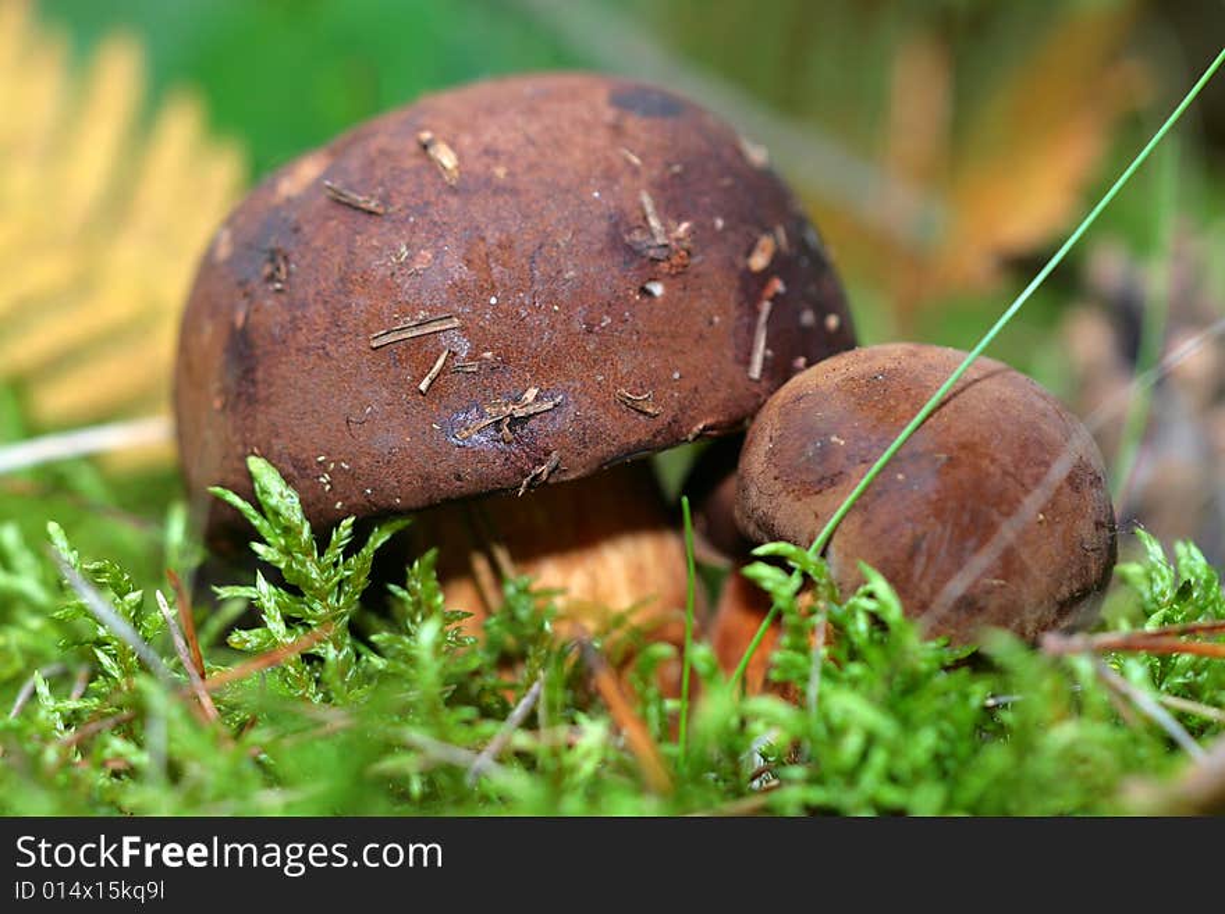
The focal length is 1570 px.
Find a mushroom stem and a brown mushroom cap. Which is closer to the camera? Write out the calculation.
Mushroom stem: at (570, 552), depth ~ 16.1 cm
Brown mushroom cap: at (510, 292), depth ~ 14.1 cm
Depths: 14.1 < 16.1
Closer: brown mushroom cap
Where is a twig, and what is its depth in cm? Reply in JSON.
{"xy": [627, 718], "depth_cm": 13.0}
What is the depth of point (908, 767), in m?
0.121
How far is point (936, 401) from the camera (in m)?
0.134
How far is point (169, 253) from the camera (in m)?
0.240
